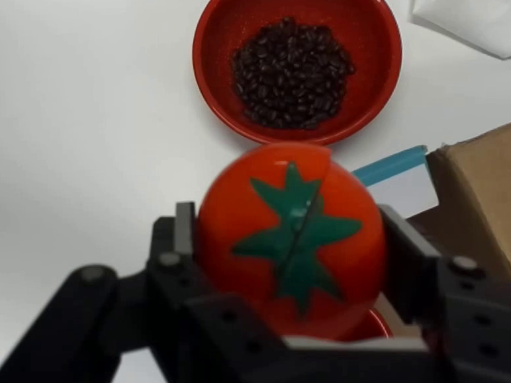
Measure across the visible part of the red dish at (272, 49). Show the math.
Physical size ~ 16.2 cm
Endpoints: (193, 47), (401, 54)
Apparent size = sqrt((401 - 193)**2 + (54 - 47)**2) = 208 px
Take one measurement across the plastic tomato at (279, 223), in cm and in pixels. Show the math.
Physical size ~ 6.0 cm
Endpoints: (217, 177), (376, 295)
Apparent size = sqrt((376 - 217)**2 + (295 - 177)**2) = 198 px
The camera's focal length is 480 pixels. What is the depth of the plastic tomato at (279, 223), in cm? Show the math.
Distance = focal length * physical size / apparent size = 480 * 6.0 / 198 = 14.5 cm
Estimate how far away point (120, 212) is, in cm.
43.6
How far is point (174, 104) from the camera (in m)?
0.447
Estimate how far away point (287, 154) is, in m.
0.150
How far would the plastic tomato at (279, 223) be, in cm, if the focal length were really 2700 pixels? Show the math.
Distance = focal length * physical size / apparent size = 2700 * 6.0 / 198 = 81.8 cm
